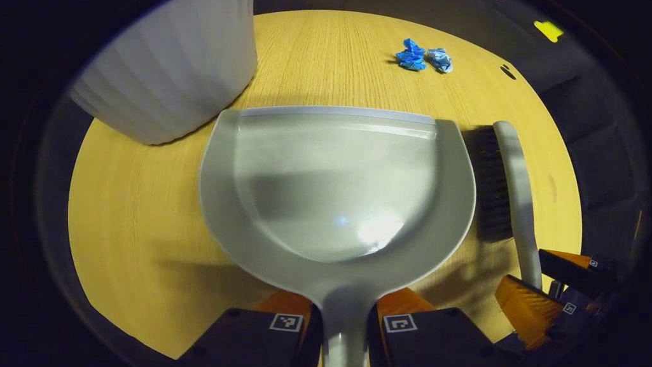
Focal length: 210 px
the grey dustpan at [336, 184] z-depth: 15.7 centimetres
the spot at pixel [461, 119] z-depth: 19.7 centimetres
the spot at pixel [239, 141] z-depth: 16.3 centimetres
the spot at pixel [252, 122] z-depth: 16.3 centimetres
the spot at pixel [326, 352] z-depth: 7.6 centimetres
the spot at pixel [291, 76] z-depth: 19.9 centimetres
